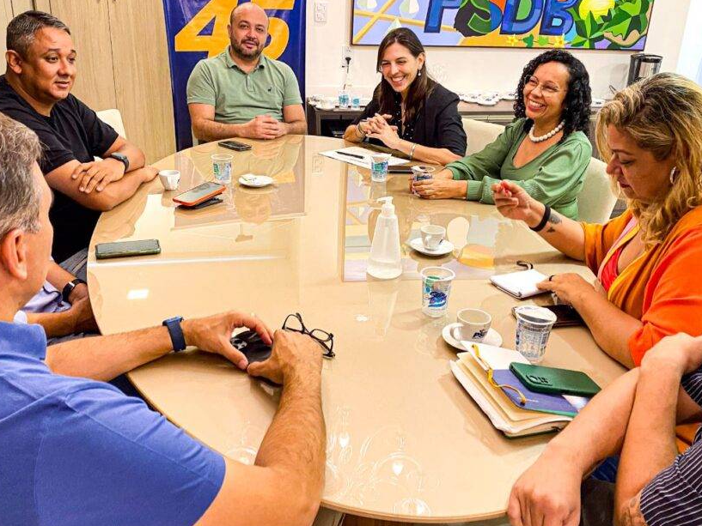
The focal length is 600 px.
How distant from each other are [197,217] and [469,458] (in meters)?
1.38

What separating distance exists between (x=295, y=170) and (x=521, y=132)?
38.9 inches

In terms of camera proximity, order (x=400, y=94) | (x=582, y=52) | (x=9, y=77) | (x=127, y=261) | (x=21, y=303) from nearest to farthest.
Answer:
(x=21, y=303) → (x=127, y=261) → (x=9, y=77) → (x=400, y=94) → (x=582, y=52)

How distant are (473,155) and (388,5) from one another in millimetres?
2243

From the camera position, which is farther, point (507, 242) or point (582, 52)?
point (582, 52)

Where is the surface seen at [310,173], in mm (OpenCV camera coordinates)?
(-176, -389, 2585)

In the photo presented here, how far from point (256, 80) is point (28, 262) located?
10.2ft

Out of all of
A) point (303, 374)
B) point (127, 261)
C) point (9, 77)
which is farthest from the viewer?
point (9, 77)

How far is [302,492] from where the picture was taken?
861 mm

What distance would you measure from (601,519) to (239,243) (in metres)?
1.21

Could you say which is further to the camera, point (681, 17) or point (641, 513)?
point (681, 17)

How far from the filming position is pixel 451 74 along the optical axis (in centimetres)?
469

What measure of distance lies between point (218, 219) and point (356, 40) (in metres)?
2.88

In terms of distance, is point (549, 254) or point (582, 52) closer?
point (549, 254)

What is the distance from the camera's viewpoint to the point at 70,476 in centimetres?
68

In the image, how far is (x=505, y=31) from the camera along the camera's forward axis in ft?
15.2

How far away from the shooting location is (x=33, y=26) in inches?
87.9

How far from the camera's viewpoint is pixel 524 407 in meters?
1.05

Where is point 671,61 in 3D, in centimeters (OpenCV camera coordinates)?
(270, -170, 501)

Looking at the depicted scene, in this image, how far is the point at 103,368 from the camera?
3.85 ft

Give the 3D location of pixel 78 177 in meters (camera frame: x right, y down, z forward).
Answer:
(-0.99, -0.31, 2.15)

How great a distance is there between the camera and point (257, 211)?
2.11 metres

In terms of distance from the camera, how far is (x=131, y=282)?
157 cm
